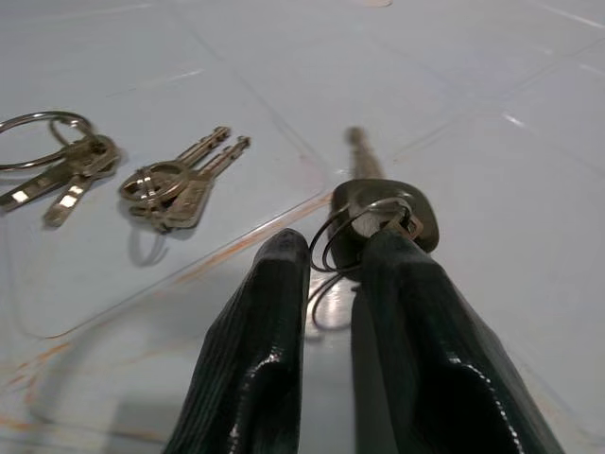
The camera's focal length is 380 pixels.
> Between the spot at (170, 259) and the spot at (526, 397), which is nearer the lens? Format: JSON
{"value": "spot at (526, 397)"}
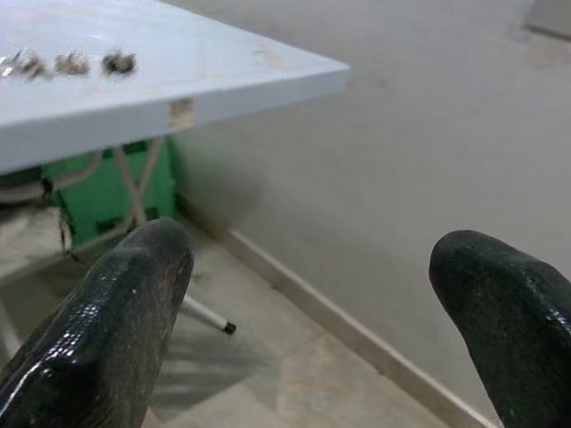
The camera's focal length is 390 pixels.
> Between the spot at (530, 61) and the keys near (63, 66), which is nearer the lens? Format: JSON
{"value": "keys near (63, 66)"}
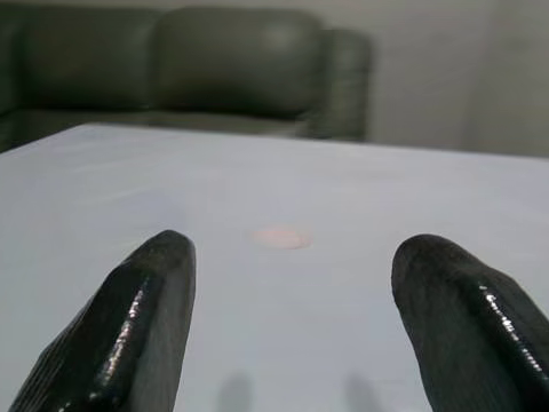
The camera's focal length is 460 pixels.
> Between the spot at (460, 282) and the spot at (205, 136), which is nearer the lens? Format: JSON
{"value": "spot at (460, 282)"}
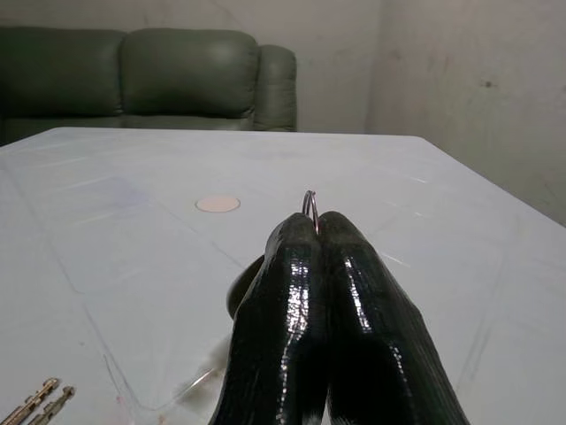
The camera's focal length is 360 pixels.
> Between the spot at (111, 131) and the spot at (110, 283), which is nearer the lens? Format: JSON
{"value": "spot at (110, 283)"}
